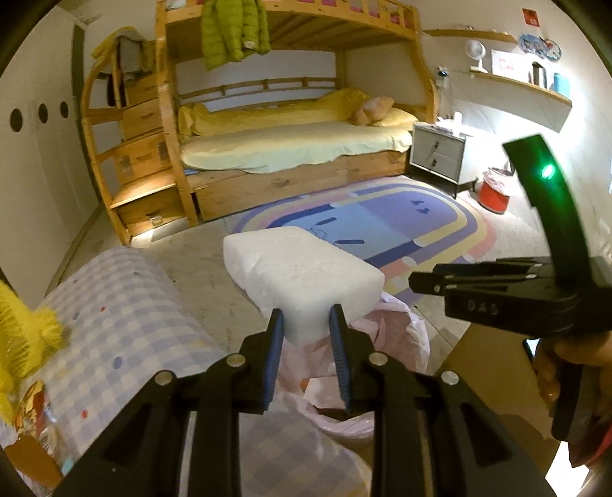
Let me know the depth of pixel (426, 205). 4.1ft
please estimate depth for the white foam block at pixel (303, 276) 0.4ft
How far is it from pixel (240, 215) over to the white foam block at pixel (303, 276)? 3.9ft
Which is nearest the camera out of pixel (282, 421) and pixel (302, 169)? Pixel (282, 421)
